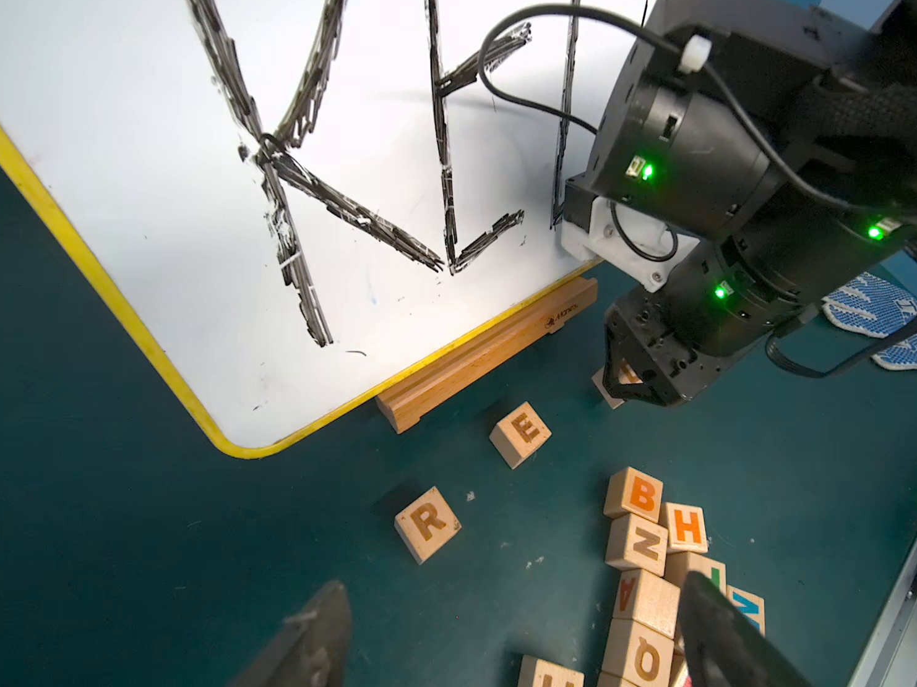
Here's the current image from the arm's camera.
- Say whether the whiteboard at column 70, row 35 is left of the gripper.
- yes
- How far does the hand have to reach forward to get level with the whiteboard at column 70, row 35? Reply in plain English.
- Close to 84 millimetres.
- On which side, left or right, of the fingers is the wooden stand at column 409, row 399? Reply in plain English.
- That's left.
- How far forward along the approach axis does the wooden stand at column 409, row 399 sit relative to the gripper's fingertips? Reply in plain English.
- That'd be 146 millimetres.
